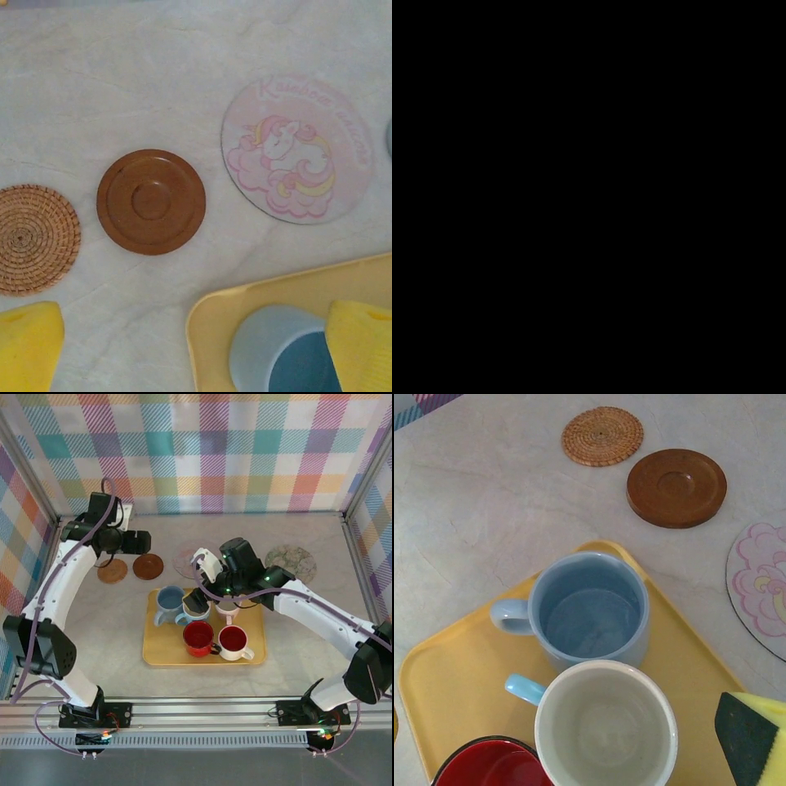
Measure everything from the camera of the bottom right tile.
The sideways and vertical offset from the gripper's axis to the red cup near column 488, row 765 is 54 mm to the left and 178 mm down.
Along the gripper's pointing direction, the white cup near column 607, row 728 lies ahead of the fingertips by 128 mm.
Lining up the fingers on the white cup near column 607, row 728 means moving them 45 mm to the right and 157 mm down.
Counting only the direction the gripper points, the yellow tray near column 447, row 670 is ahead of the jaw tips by 191 mm.
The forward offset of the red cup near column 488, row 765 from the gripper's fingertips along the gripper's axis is 108 mm.
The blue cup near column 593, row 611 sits 236 mm from the gripper's fingertips.
